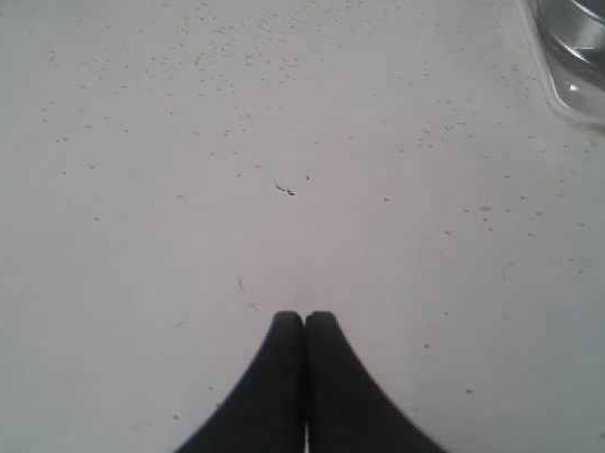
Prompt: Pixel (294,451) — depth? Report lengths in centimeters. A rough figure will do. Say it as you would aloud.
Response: seven centimetres

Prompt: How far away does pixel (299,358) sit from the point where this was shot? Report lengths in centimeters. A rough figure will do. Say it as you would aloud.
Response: nine centimetres

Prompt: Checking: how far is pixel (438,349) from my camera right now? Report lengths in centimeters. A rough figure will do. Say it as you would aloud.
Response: twenty-five centimetres

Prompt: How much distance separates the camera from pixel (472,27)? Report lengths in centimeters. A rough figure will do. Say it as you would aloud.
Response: forty-three centimetres

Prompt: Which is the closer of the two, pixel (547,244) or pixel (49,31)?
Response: pixel (547,244)

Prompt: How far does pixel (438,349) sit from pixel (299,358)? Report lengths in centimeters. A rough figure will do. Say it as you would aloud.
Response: seventeen centimetres

